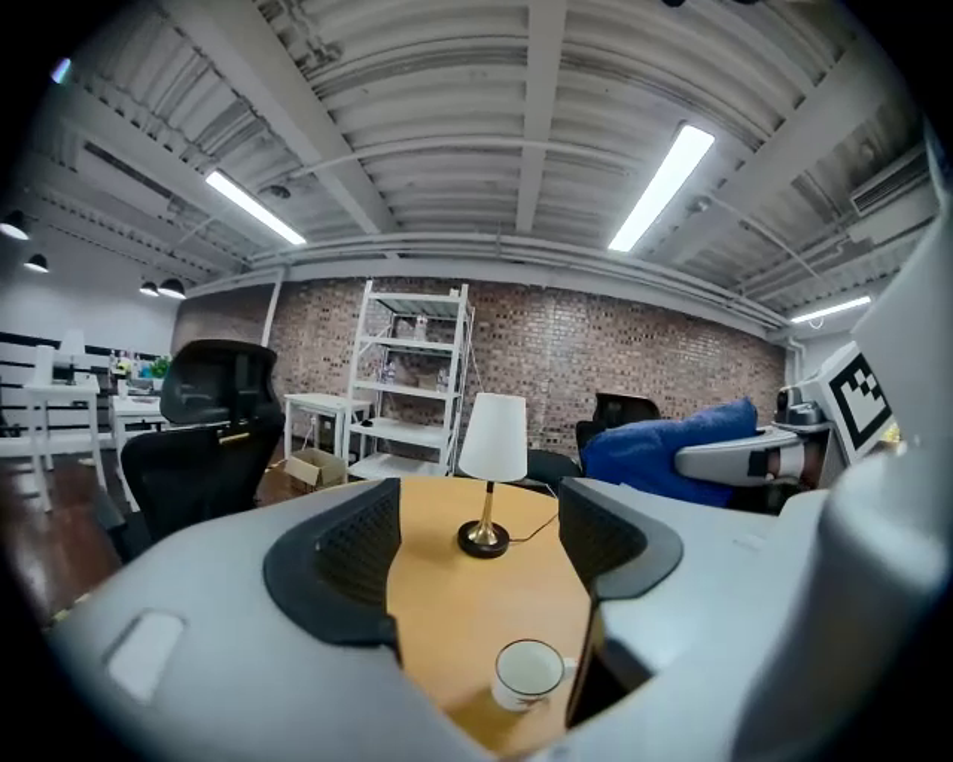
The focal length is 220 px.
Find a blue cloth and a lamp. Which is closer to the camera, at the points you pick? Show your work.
Blue cloth: pixel (636, 453), depth: about 17.0 cm
Lamp: pixel (495, 445), depth: about 44.2 cm
Comparison: 17.0 < 44.2
Closer: blue cloth
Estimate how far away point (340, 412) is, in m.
1.895
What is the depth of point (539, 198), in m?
1.722
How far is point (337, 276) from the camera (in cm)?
254.6
